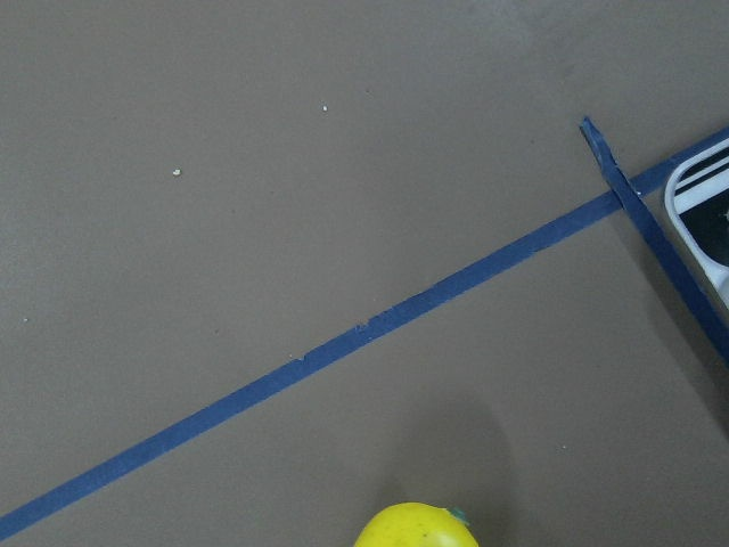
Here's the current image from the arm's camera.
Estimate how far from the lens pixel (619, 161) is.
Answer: 244 mm
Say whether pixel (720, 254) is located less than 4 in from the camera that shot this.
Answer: no
